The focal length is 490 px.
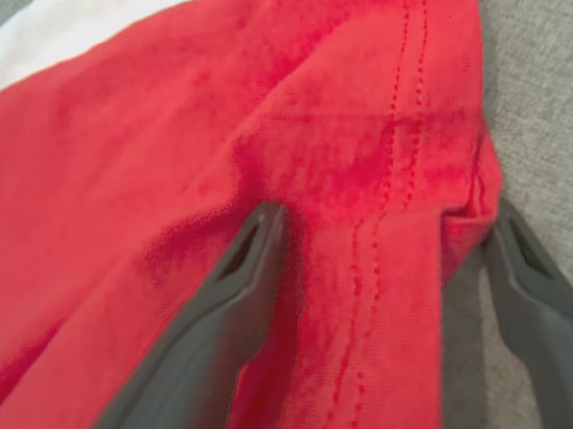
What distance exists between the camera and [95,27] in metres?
0.151

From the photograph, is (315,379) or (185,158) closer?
(315,379)

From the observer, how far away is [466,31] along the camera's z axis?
94 mm

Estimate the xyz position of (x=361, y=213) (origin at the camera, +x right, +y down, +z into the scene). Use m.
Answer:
(0.015, 0.000, 0.098)

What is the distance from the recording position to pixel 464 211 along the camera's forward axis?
0.089 m

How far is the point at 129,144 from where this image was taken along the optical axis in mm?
133

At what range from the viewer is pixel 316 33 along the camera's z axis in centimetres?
11.3

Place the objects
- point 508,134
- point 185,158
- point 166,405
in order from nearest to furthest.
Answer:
1. point 166,405
2. point 508,134
3. point 185,158

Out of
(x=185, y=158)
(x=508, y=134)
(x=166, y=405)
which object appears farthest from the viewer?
(x=185, y=158)

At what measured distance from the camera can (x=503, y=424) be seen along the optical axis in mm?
79

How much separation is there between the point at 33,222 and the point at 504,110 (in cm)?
12.4

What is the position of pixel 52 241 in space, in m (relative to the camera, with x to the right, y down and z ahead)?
(-0.060, 0.007, 0.138)

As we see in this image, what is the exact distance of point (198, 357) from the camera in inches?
2.87

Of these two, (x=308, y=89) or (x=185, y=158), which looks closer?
(x=308, y=89)

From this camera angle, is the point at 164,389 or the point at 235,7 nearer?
the point at 164,389

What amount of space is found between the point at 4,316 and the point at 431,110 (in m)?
0.120

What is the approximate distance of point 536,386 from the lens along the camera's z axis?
0.231ft

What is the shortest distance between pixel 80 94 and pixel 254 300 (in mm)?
93

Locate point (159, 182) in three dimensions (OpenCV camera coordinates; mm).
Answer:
(-30, -8, 126)

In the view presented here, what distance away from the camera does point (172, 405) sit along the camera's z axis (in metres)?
0.068

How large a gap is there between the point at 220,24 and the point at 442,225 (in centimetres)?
7.9

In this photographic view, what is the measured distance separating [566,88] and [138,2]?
0.120 meters
